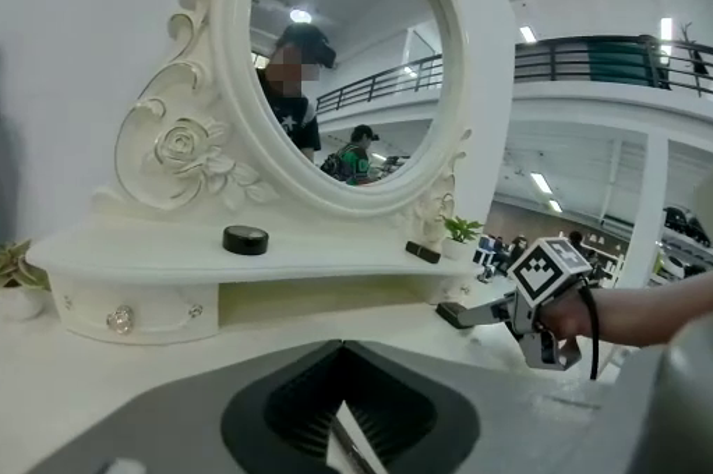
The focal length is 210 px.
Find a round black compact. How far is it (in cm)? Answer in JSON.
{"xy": [244, 241], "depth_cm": 20.3}
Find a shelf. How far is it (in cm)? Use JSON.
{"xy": [141, 251], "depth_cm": 14.5}
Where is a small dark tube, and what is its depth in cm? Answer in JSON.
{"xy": [422, 251], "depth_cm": 37.9}
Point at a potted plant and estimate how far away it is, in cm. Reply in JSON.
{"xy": [459, 225], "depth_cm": 43.3}
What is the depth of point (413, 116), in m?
3.176
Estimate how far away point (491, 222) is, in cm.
427.9
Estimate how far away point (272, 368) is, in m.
0.074
